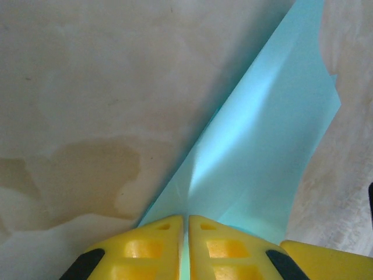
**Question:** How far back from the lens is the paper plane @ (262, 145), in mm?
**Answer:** Looks like 110 millimetres.

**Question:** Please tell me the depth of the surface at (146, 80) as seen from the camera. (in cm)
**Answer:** Roughly 6.6 centimetres from the viewpoint.

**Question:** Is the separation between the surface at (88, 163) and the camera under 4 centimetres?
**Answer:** No.

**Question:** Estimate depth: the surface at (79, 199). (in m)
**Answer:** 0.065 metres from the camera.

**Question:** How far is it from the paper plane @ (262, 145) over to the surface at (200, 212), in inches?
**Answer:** 1.7 inches

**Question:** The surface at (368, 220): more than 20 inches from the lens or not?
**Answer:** No.

